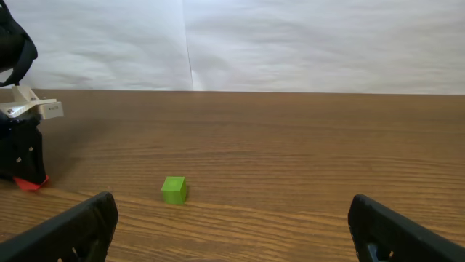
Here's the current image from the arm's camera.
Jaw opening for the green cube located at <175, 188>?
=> around 32 mm
